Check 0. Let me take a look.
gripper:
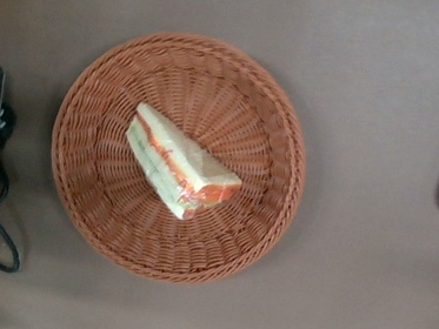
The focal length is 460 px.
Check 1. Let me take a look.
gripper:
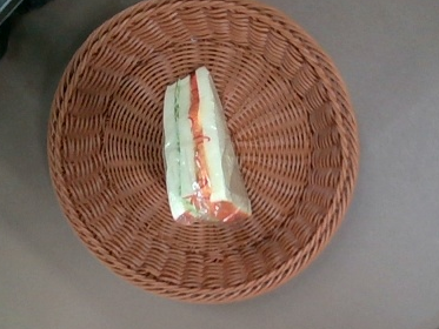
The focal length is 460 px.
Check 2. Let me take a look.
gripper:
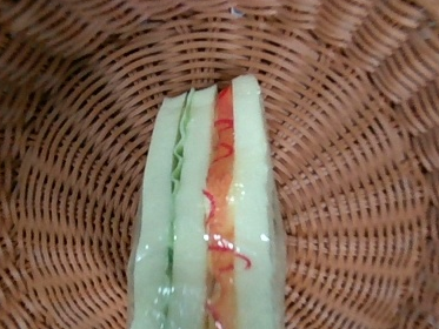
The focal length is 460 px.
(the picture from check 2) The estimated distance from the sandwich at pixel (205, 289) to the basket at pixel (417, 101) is 12.9 cm.
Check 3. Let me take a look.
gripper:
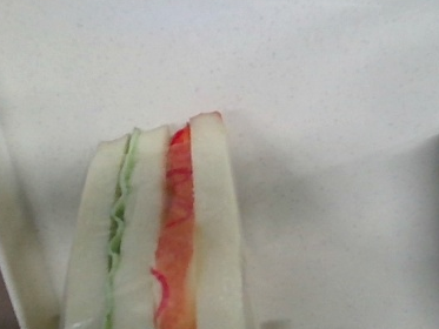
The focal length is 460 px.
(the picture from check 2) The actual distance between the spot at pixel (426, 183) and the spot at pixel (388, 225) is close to 2.7 cm.
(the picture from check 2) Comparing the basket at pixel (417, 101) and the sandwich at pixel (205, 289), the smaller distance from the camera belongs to the sandwich.
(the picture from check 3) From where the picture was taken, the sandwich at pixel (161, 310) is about 10.8 cm away.
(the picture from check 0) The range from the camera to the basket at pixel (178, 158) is 47.7 cm.
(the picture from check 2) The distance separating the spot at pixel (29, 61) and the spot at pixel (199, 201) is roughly 10.9 cm.
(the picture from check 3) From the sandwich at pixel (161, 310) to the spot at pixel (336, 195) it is 8.5 cm.
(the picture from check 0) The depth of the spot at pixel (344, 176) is 56.9 cm.
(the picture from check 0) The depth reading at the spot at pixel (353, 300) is 60.5 cm.
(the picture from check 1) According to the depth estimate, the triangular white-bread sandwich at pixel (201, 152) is 37.9 cm from the camera.
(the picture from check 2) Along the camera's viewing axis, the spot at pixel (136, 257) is 16.3 cm out.
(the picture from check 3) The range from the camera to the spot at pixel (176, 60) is 16.4 cm.
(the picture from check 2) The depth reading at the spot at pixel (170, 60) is 22.2 cm.
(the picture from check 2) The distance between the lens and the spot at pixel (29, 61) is 21.4 cm.
